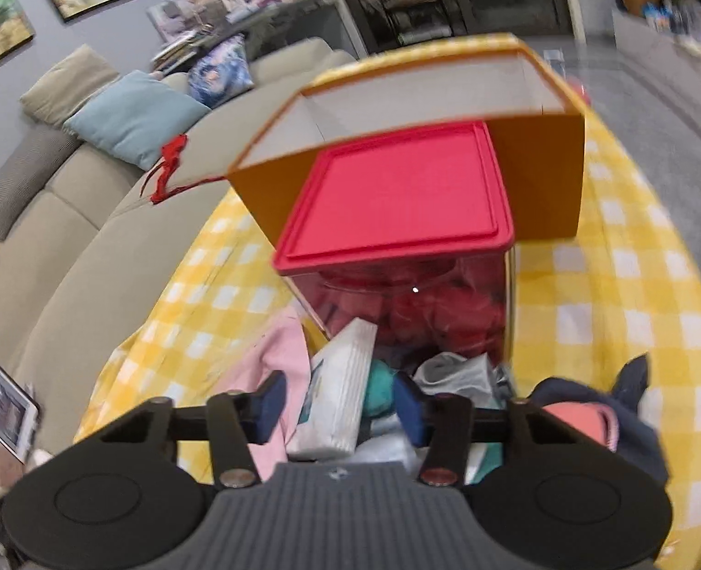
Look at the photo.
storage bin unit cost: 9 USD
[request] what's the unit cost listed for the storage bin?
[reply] The storage bin's unit cost is 9 USD.
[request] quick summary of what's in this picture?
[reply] A black gripper faces a yellow checkered table holding a red-lidded clear container, an open orange and white box and a pile of cloths and small items, with a beige sofa to the left.
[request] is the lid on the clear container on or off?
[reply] On, closed
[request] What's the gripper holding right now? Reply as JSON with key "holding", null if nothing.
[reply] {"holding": null}
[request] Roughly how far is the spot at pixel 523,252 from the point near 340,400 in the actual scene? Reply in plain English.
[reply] The estimated distance from the point near 340,400 to the spot at pixel 523,252 is 7.8 inches.
